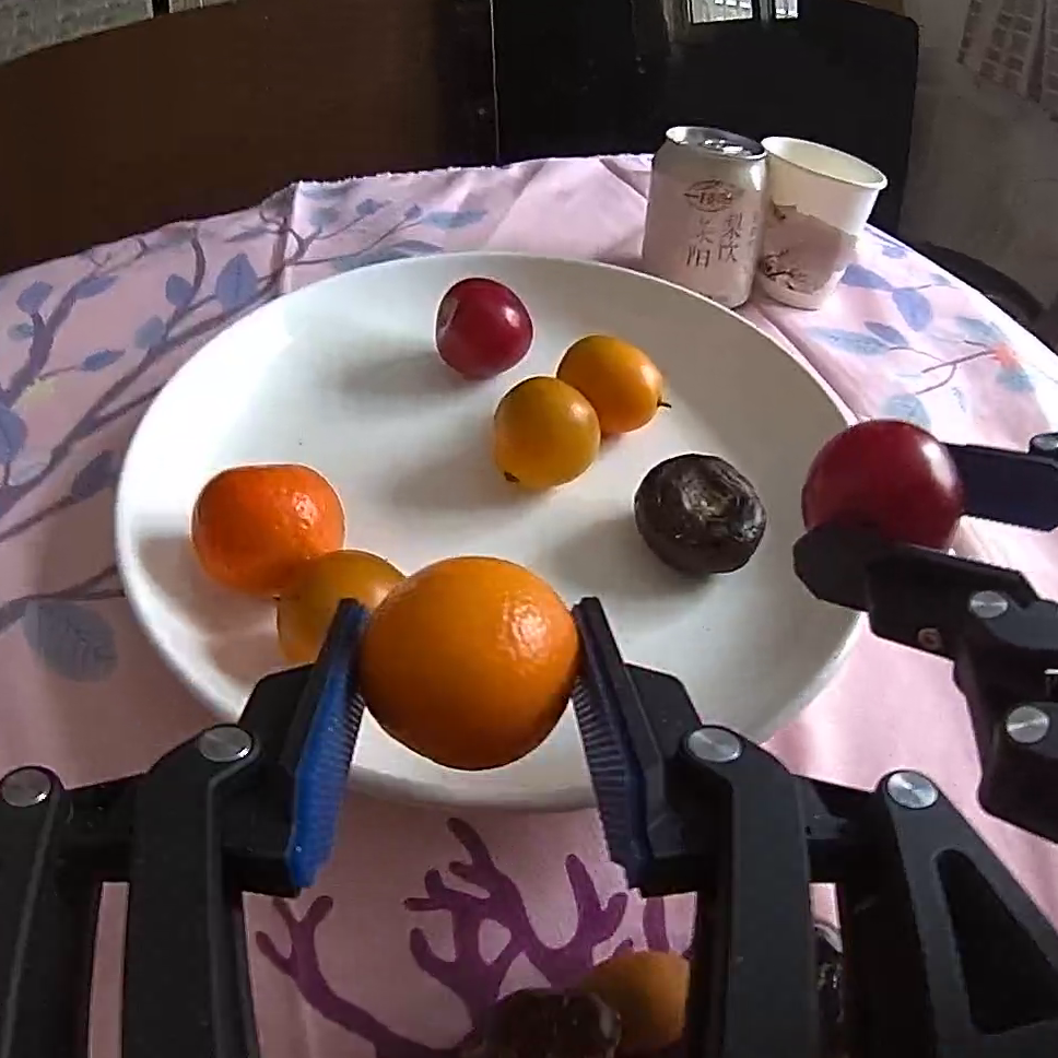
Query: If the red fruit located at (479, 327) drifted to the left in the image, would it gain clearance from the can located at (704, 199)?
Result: yes
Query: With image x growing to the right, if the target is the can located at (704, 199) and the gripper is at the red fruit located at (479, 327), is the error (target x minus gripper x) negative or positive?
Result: positive
